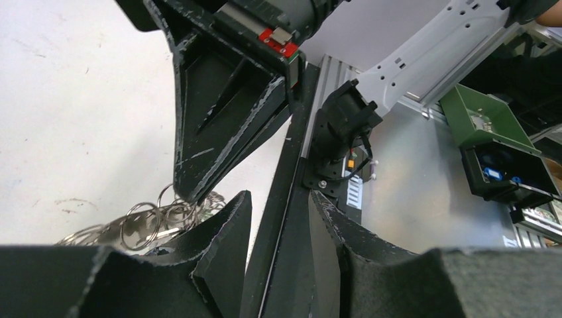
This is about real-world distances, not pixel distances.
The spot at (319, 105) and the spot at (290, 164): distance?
18.0cm
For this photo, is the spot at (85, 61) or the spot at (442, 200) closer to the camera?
the spot at (85, 61)
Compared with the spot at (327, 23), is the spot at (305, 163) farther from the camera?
nope
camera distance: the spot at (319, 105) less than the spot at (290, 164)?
nope
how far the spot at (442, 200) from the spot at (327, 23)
46.6cm
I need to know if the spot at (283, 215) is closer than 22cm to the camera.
nope
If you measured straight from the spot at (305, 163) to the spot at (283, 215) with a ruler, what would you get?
11.0cm
